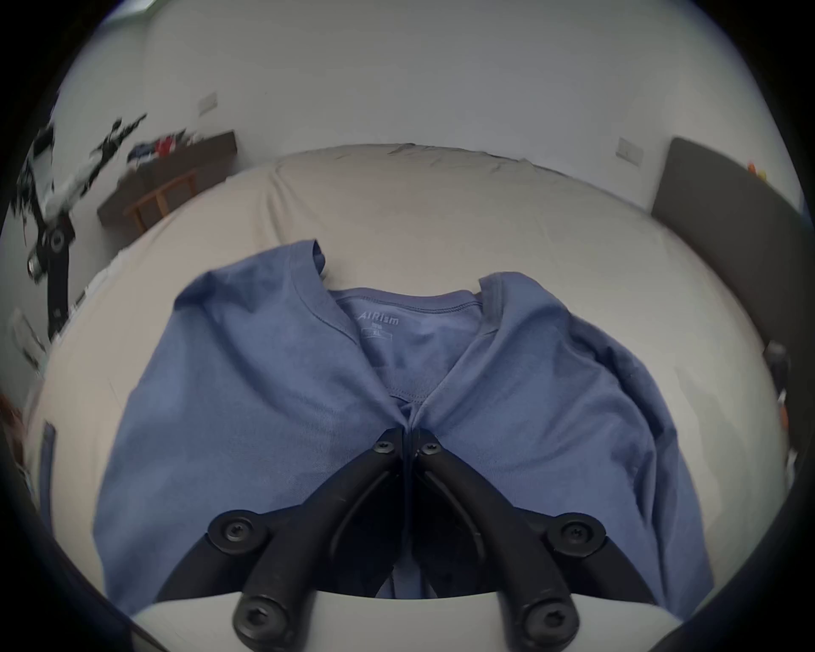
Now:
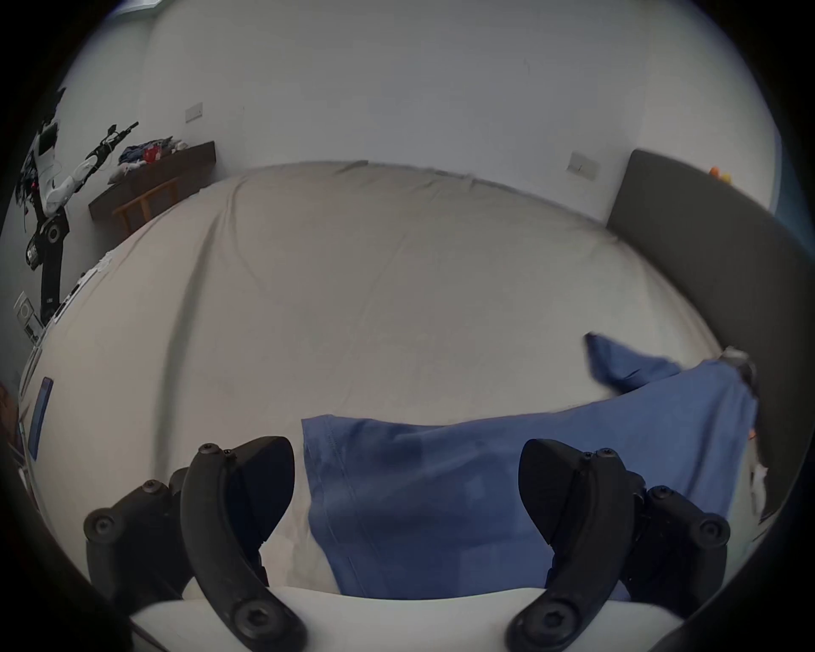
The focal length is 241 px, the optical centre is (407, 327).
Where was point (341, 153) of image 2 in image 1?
[383, 136]
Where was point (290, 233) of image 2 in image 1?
[404, 211]
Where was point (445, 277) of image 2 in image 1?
[609, 275]
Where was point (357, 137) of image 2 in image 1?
[401, 118]
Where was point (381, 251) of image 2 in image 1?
[535, 240]
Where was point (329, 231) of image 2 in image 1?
[454, 211]
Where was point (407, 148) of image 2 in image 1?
[456, 131]
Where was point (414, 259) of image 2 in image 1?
[571, 252]
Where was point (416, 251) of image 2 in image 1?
[564, 243]
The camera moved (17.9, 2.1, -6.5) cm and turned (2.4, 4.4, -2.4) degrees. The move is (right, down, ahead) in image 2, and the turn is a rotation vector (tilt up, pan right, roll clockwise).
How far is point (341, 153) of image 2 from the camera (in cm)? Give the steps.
Match in image 1: (383, 136)
Lens distortion: too large to triangulate
Estimated depth ~ 92.8 cm
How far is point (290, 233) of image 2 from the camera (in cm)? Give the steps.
Match in image 1: (404, 211)
Lens distortion: too large to triangulate
Estimated depth ~ 36.2 cm
